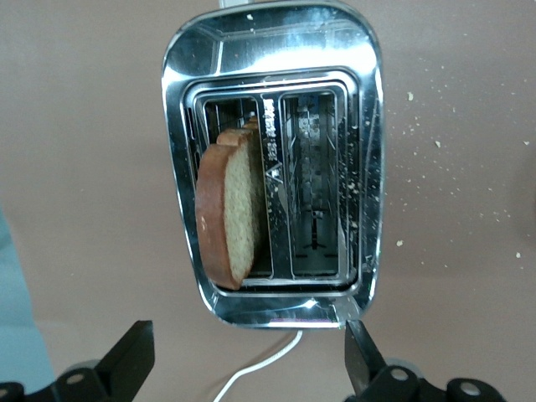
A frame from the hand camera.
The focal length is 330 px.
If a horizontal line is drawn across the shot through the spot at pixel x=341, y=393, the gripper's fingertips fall above it.
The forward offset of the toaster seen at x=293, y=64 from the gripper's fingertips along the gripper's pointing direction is 5 centimeters.
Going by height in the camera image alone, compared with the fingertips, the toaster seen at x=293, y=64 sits higher.
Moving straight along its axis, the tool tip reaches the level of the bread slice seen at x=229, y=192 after 4 centimeters.
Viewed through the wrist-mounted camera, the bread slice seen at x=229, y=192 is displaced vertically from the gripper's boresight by 7 centimeters up.
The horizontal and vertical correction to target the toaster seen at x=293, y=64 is 2 centimeters to the right and 15 centimeters up.
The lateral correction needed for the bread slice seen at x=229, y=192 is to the left.
